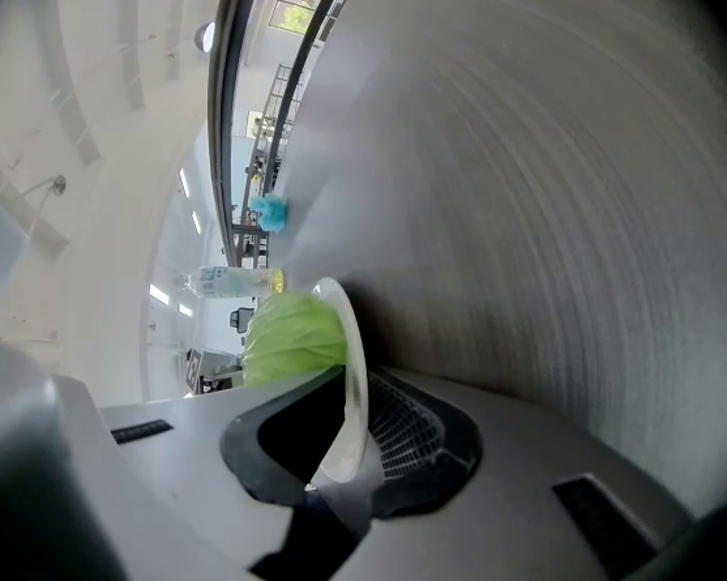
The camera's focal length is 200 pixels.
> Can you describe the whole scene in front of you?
Your gripper is at a white plate with a green, leafy-looking item beside it, on a smooth grey surface. A clear bottle and a bright blue object are further along, and the view is turned sideways. Behind them is a bright room with white walls, ceiling lights and shelving.
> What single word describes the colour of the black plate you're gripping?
White
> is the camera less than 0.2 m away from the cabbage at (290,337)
yes
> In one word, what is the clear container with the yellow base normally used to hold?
Liquid
